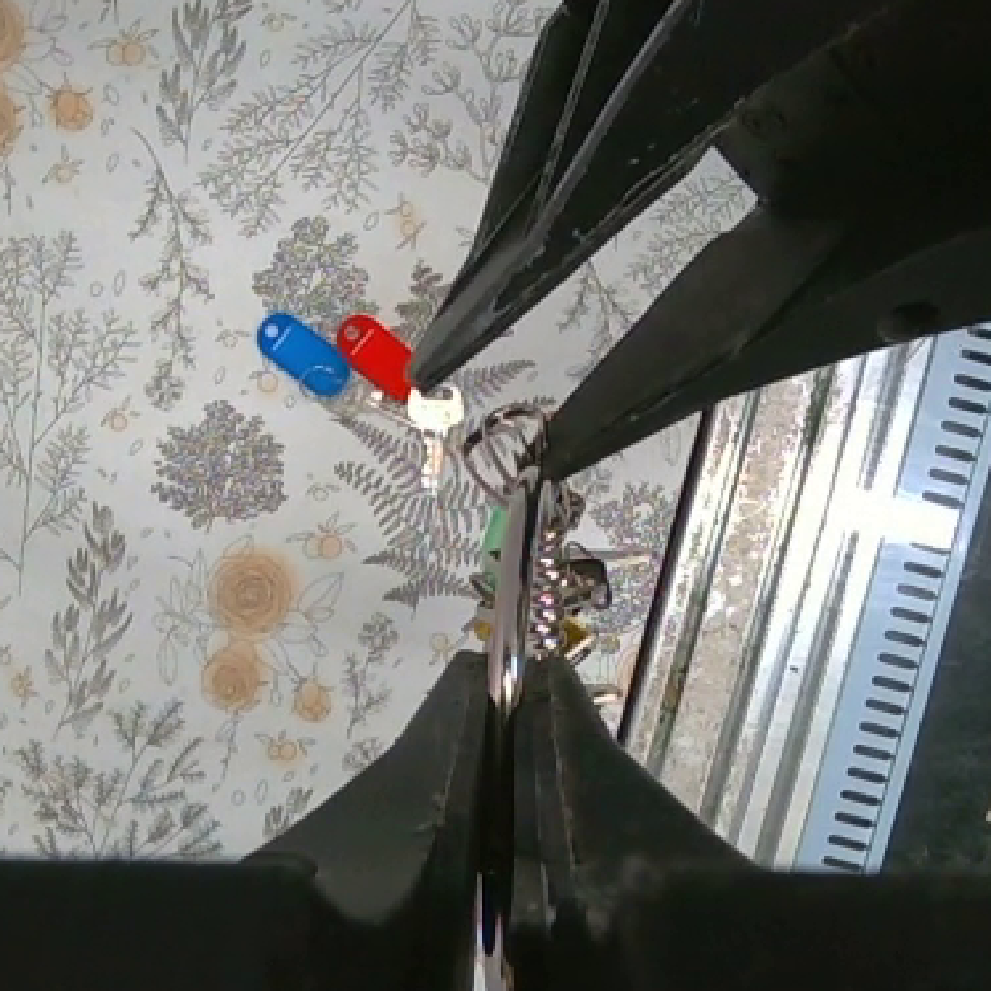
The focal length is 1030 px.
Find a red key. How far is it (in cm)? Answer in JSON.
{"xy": [366, 340], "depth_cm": 45.7}
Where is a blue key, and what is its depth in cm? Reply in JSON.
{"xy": [290, 343], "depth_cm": 46.7}
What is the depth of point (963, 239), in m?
0.150
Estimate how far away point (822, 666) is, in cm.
47.9
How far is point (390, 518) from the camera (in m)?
0.479
